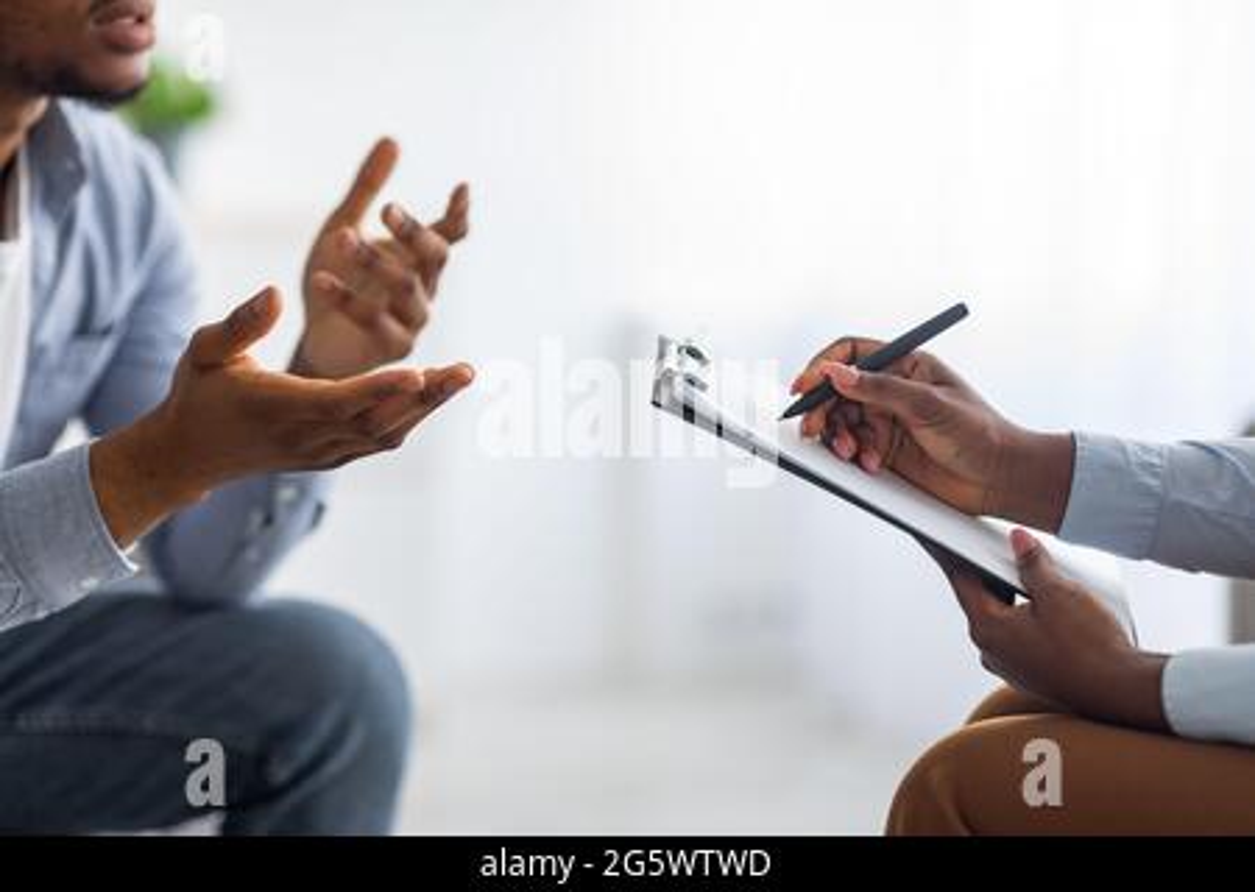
the metal clipboard clip camera depth: 1.19 metres
direct distance the clipboard at (865, 489)–the black pen at (882, 358): 0.12 metres
closer one (the point at (79, 29), the clipboard): The clipboard
point-to-point distance the shirt cuff at (1114, 494)–the metal clipboard clip at (679, 372): 0.30 metres
